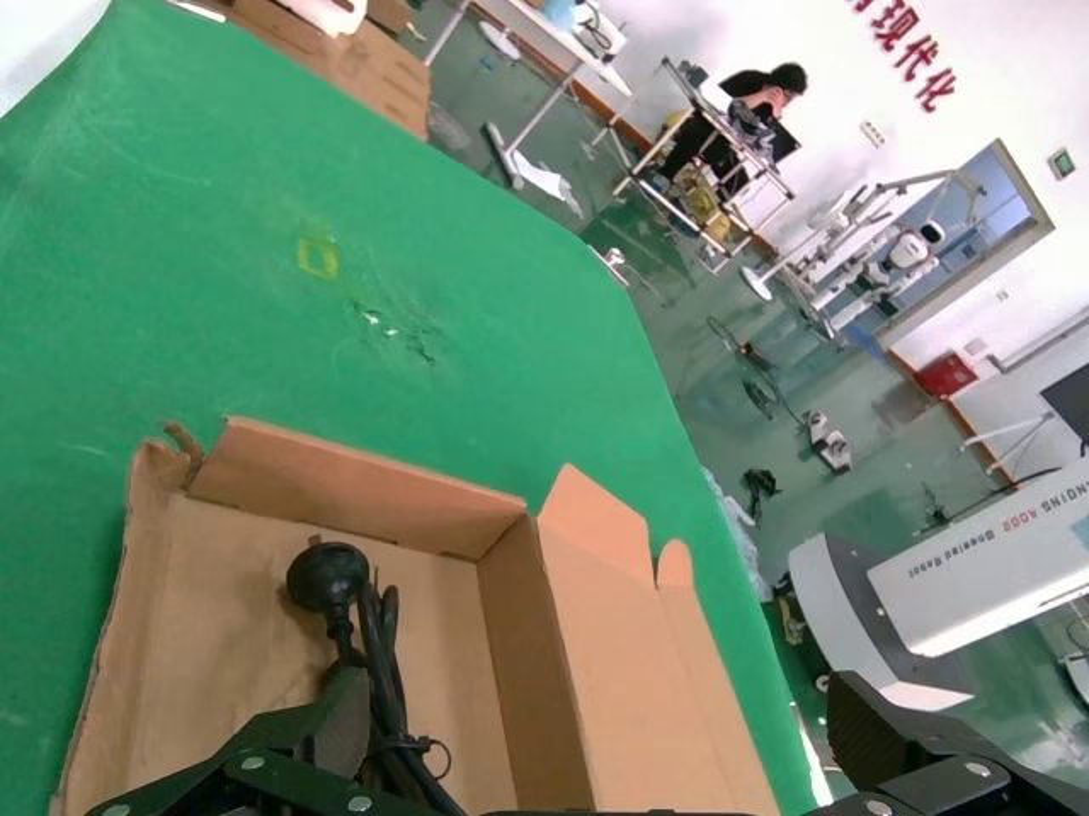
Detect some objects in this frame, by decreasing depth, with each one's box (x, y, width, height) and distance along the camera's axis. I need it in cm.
- red box: [915, 352, 63, 48]; 592.1 cm
- white humanoid robot: [810, 221, 136, 112]; 508.6 cm
- black monitor: [769, 119, 31, 44]; 407.5 cm
- white robot machine: [790, 461, 299, 250]; 211.4 cm
- brown cardboard box: [223, 0, 207, 139]; 175.7 cm
- open cardboard box: [54, 418, 724, 398]; 34.9 cm

